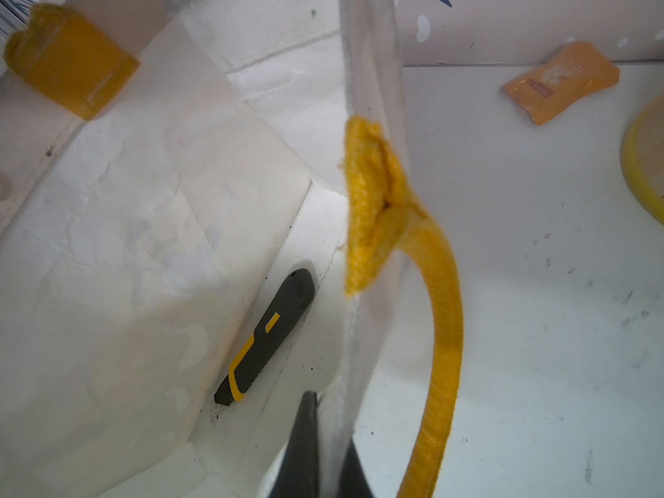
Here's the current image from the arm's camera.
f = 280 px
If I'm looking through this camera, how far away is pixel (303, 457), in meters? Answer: 0.068 meters
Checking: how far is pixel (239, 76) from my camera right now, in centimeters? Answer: 15.6 centimeters
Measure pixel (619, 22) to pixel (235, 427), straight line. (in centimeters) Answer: 58.2 centimeters
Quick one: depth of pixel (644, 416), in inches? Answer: 8.9 inches
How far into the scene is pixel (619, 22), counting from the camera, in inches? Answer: 12.9 inches
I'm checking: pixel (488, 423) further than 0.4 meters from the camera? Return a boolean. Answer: false
